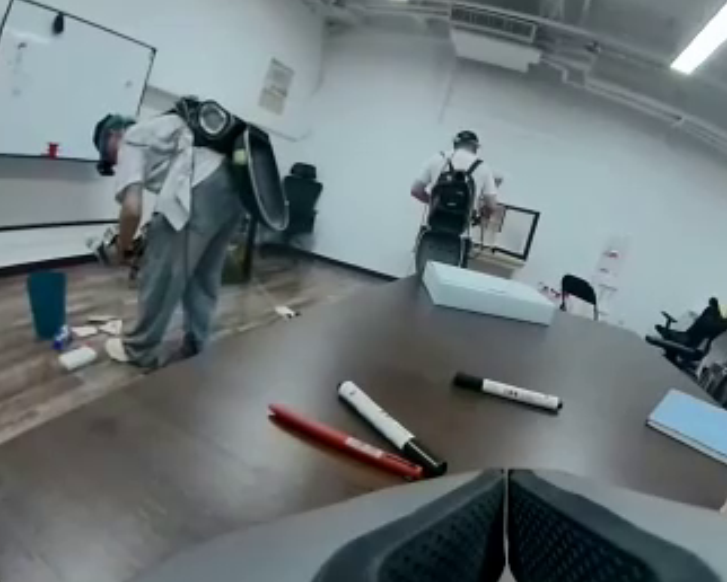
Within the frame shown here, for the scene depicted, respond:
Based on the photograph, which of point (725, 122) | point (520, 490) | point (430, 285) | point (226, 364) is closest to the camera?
point (520, 490)

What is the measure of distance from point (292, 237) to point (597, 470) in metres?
4.820

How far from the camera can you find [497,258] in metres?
2.949

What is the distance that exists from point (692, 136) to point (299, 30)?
4.879m

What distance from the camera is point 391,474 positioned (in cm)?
25.5

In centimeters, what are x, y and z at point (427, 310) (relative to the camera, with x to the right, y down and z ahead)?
(13.4, 4.1, 72.5)

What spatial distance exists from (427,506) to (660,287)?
4.301 m

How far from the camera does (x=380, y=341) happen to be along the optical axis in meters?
0.516

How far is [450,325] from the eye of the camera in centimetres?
64.7

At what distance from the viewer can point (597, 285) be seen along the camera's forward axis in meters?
3.213

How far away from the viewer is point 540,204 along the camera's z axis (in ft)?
11.229

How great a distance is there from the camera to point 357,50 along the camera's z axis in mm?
4216

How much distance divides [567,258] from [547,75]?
7.344 ft

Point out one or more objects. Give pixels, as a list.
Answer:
- whiteboard (59, 102)

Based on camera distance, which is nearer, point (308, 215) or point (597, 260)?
point (597, 260)

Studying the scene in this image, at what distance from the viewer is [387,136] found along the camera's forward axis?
13.637 feet

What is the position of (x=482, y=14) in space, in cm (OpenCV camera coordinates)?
(92.6, -280.1, 276.7)

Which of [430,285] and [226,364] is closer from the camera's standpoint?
[226,364]
